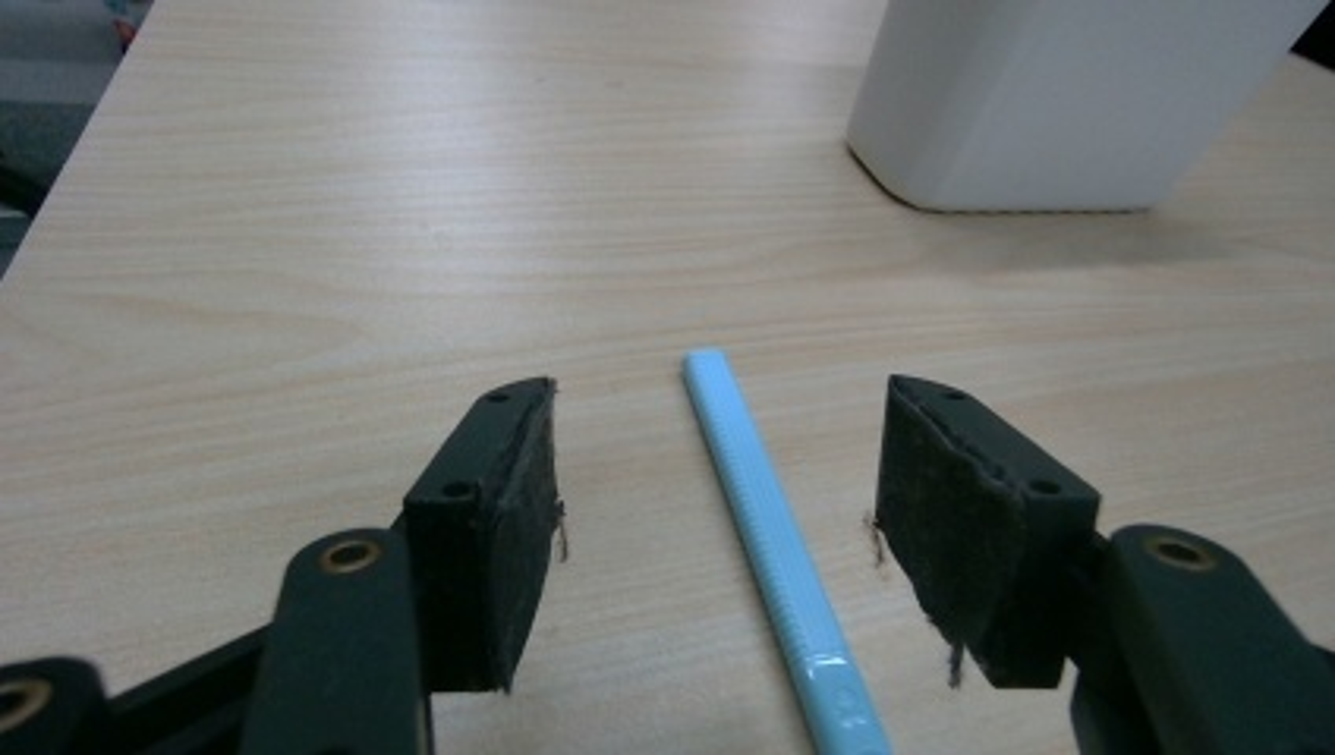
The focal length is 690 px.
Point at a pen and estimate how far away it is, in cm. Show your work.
Location: (766, 533)
Edges: (750, 569), (805, 547)
Size in pixels = √((805 − 750)² + (569 − 547)²) = 59 px
Physical size ≈ 1.2 cm
Depth = focal length × physical size / size in pixels = 690 × 1.2 / 59 = 14.0 cm
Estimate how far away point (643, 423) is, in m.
0.165
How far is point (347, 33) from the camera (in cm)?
29.8
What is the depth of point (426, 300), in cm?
18.1
